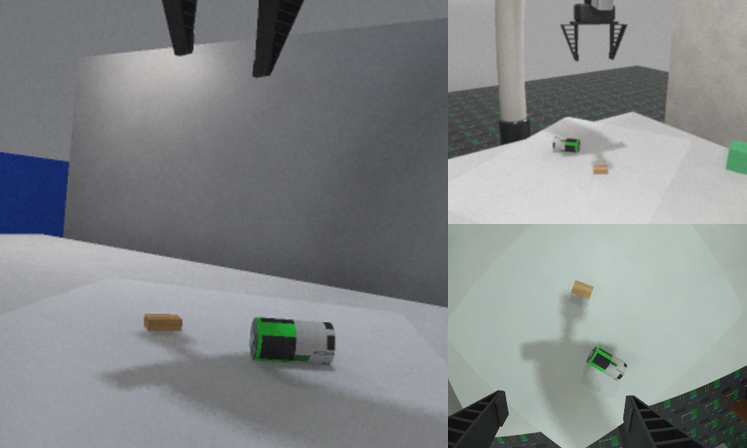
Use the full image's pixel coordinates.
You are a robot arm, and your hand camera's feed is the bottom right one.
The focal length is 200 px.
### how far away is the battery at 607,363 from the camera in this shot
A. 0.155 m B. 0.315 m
B.

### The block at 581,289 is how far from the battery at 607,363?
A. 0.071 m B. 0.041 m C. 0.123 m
C.

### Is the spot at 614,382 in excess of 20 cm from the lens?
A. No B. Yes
B.

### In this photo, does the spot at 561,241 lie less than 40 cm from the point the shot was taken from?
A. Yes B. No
A.

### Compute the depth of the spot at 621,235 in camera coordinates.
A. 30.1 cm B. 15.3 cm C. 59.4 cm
A.

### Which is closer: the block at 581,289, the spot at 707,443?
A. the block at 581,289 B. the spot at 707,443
A.

